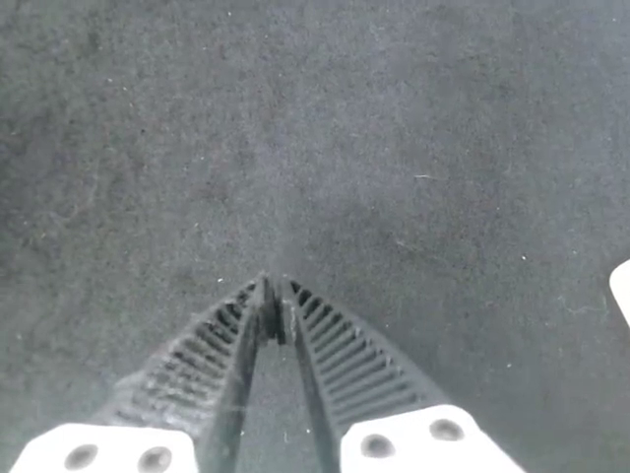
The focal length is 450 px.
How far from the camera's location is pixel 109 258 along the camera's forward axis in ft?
0.494

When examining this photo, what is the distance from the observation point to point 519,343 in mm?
160

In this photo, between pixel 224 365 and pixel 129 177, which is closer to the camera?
pixel 224 365

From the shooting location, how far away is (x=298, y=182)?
0.160 meters

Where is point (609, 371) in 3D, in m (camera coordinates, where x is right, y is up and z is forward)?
(0.108, -0.051, 0.161)

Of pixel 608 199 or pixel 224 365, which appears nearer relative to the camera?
pixel 224 365

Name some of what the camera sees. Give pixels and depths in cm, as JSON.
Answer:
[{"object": "counter", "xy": [394, 148], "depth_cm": 16.5}]

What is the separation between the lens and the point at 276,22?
0.545 ft

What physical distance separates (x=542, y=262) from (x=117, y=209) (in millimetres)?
153

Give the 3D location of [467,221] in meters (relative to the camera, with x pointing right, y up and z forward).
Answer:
(0.058, 0.003, 0.164)

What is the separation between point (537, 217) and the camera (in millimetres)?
167

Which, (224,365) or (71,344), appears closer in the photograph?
(224,365)

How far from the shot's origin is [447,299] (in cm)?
16.0

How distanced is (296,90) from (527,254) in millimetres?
104

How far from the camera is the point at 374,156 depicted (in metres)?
0.164

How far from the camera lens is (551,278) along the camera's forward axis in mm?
164

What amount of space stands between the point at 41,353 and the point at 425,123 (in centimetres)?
15.4

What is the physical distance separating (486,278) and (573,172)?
0.053m
